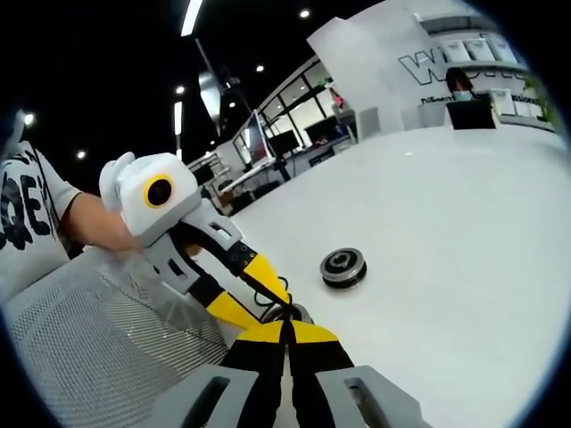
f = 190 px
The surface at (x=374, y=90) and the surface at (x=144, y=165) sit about 103.1 in from each other.
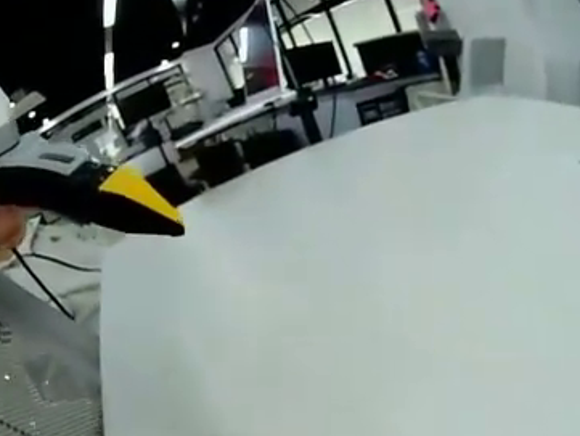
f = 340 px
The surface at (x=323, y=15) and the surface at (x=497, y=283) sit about 169.7 in from each other.
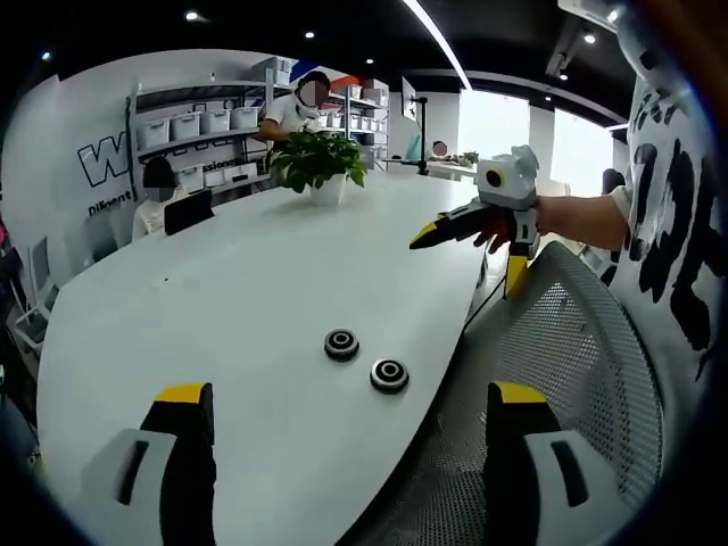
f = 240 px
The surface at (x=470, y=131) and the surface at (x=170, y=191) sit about 202.0 in from each other.
